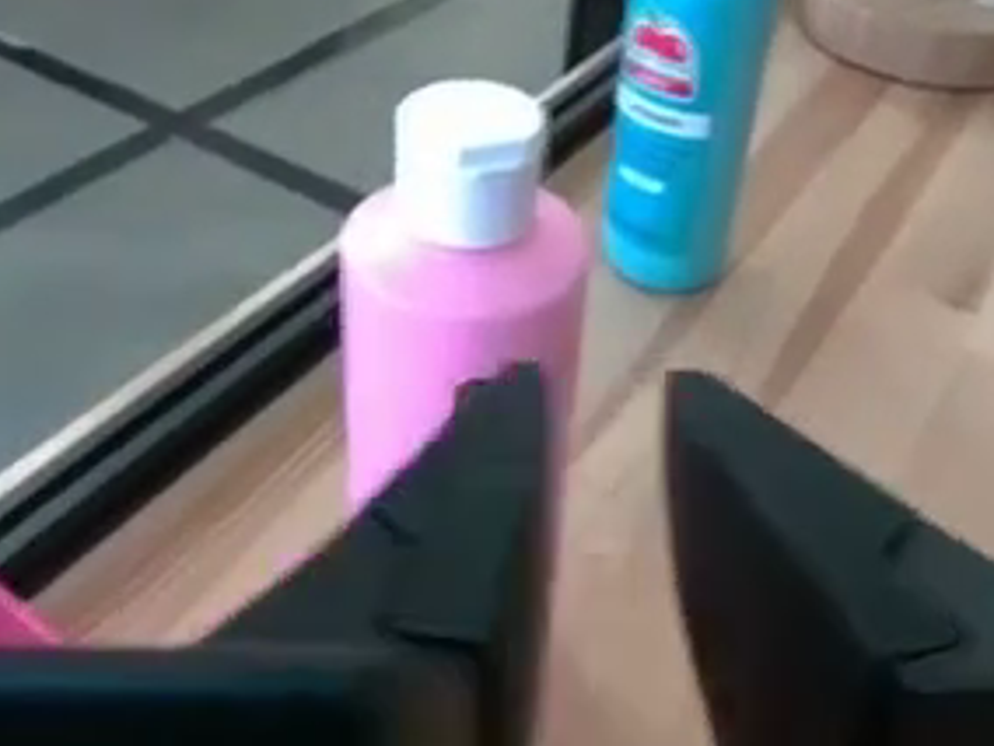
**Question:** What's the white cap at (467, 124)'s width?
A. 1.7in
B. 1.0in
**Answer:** B. 1.0in

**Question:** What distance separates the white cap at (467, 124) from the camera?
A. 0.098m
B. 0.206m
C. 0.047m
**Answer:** B. 0.206m

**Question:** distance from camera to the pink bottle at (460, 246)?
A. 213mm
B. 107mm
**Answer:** A. 213mm

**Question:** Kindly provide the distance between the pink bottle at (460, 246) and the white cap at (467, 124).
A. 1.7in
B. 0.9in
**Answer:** B. 0.9in

